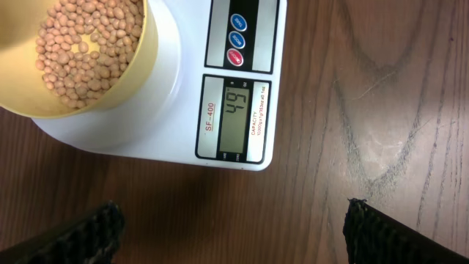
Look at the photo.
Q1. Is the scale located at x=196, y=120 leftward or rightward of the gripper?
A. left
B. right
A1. A.

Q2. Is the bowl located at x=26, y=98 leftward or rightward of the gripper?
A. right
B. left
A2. B.

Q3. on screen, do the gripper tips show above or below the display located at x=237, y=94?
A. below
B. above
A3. A.

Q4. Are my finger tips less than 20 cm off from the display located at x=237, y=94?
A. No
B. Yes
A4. B.

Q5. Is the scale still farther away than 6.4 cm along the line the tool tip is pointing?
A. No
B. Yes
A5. B.

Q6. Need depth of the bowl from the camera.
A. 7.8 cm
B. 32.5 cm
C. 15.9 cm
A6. C.

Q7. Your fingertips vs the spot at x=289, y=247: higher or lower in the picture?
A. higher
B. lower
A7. A.

